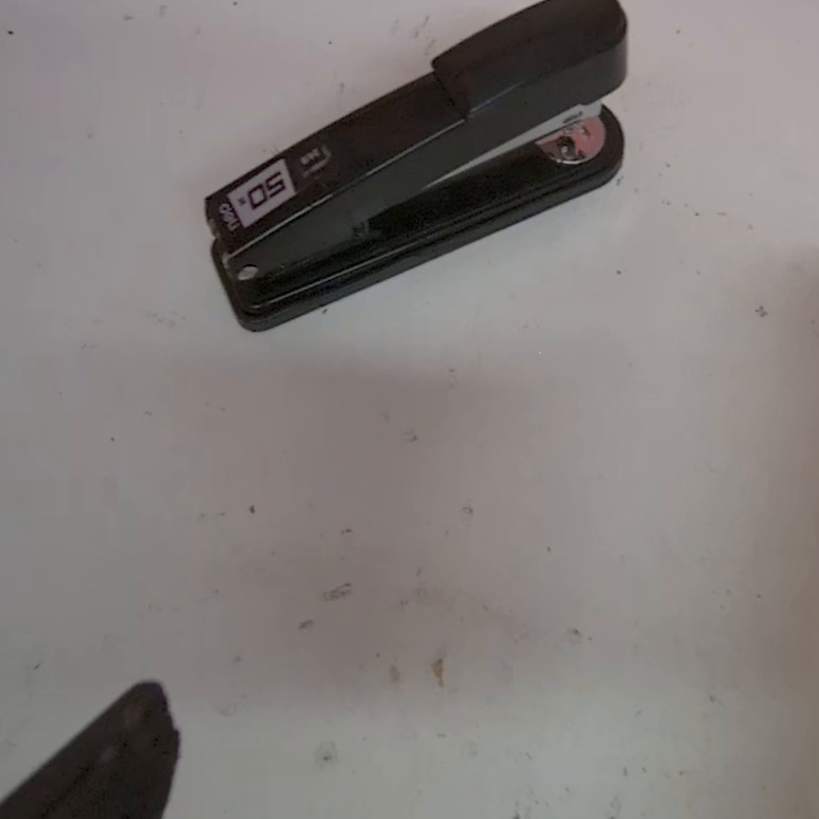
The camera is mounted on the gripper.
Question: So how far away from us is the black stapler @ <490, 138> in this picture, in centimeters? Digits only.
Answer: 23.0

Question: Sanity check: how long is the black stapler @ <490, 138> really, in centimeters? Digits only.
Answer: 14.3

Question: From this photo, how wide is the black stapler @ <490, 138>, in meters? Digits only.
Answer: 0.056

